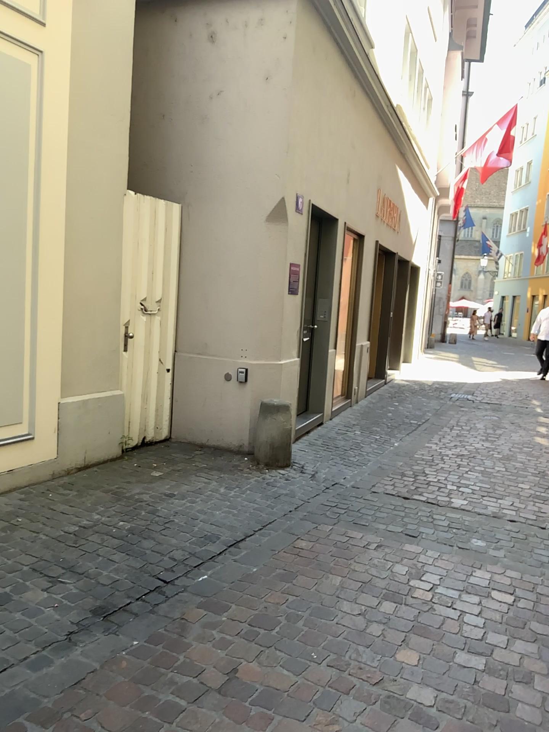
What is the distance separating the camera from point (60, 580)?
2.93 meters

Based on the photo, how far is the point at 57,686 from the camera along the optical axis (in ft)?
7.11

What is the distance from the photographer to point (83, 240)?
4469 millimetres

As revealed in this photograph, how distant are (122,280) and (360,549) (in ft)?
9.28

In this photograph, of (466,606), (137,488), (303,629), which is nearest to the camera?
(303,629)

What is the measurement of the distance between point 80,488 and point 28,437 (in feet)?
1.61

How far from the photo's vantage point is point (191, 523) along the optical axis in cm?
378

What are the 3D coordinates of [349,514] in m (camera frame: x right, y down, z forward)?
(0.50, 1.02, 4.15)

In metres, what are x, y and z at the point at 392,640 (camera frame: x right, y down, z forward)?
(0.49, 1.17, 2.59)

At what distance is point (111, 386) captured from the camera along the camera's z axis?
491 centimetres

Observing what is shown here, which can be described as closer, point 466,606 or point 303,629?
point 303,629

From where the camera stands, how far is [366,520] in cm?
405

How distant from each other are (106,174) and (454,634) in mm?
3854

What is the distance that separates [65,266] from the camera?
4336mm

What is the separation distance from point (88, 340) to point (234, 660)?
9.55 feet

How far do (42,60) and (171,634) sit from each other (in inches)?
139

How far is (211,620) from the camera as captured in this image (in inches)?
104

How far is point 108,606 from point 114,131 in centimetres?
347

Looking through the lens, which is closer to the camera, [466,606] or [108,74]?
[466,606]

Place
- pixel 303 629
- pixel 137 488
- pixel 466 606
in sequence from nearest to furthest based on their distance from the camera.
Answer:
pixel 303 629, pixel 466 606, pixel 137 488

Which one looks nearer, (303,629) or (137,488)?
(303,629)

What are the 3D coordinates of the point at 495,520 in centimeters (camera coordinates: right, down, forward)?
(150, 107, 419)

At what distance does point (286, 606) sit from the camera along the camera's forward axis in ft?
9.24
